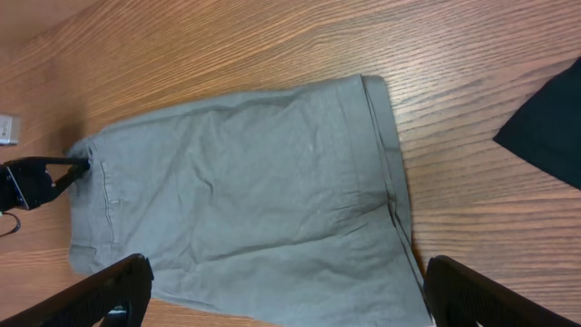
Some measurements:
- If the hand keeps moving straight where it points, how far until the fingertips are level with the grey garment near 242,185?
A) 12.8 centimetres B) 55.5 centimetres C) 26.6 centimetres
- C
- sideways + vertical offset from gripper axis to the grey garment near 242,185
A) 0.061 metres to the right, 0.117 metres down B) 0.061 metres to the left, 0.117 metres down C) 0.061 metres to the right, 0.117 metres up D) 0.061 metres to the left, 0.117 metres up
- B
